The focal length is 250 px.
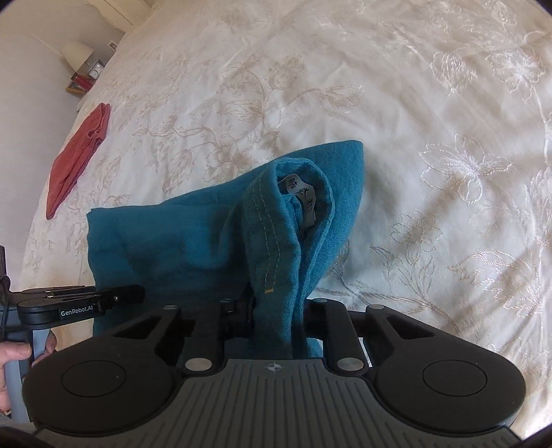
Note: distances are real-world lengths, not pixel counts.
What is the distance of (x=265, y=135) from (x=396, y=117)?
129 mm

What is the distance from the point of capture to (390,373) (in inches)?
2.02

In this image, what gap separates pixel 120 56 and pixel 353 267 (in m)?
1.303

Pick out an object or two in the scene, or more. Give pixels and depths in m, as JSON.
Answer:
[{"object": "white label", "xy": [304, 196], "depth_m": 0.132}, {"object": "red garment", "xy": [75, 158], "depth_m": 0.490}]

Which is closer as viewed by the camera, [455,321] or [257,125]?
[455,321]

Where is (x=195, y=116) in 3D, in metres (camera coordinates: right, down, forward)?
(-0.108, -0.159, 0.320)

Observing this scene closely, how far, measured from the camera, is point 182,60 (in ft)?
1.394

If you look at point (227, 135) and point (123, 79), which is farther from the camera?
point (123, 79)

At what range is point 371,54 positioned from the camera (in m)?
0.222

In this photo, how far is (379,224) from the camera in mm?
168

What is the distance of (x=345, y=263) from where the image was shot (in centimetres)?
17.1

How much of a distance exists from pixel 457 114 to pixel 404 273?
0.495 ft

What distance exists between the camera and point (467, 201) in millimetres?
142

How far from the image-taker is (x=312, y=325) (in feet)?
0.329

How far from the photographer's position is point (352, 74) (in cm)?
22.6

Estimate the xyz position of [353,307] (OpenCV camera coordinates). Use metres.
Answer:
(0.053, 0.051, 0.161)

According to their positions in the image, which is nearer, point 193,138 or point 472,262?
point 472,262

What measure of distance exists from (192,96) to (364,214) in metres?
0.321
